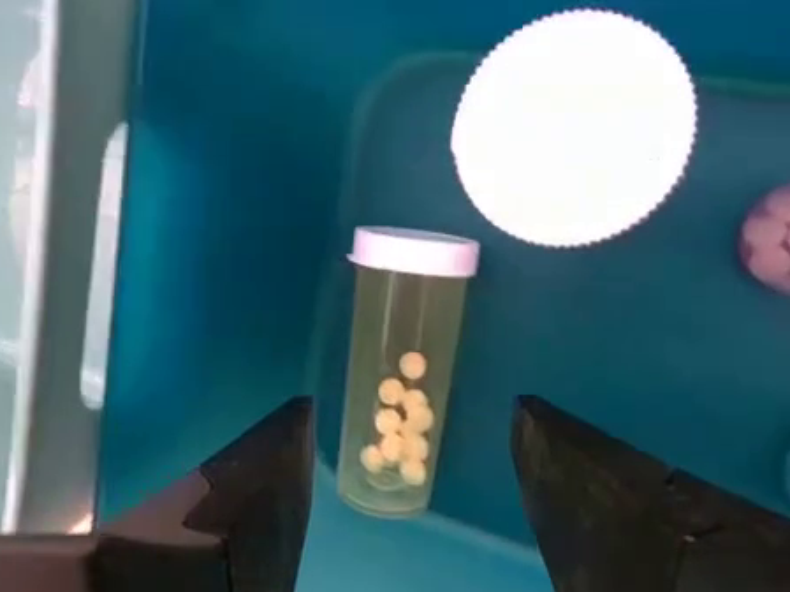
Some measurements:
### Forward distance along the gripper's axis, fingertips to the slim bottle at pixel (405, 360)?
0.016 m

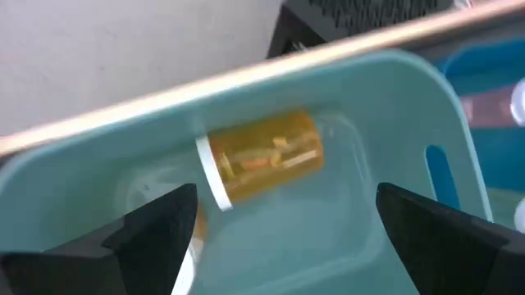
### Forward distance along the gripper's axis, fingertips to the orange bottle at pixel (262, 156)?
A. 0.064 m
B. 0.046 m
B.

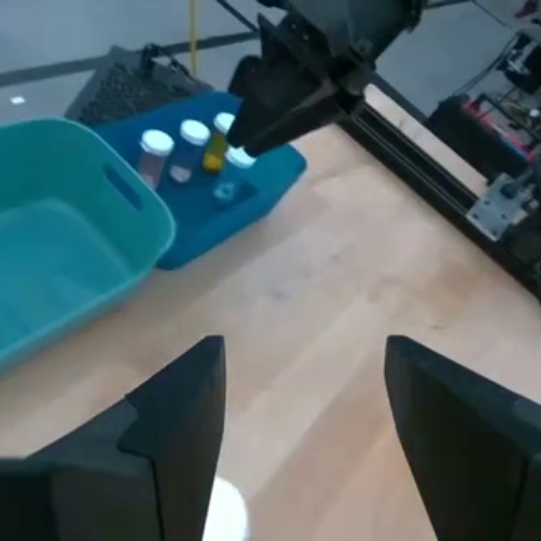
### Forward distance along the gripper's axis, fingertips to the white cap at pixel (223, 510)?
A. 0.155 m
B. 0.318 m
A.

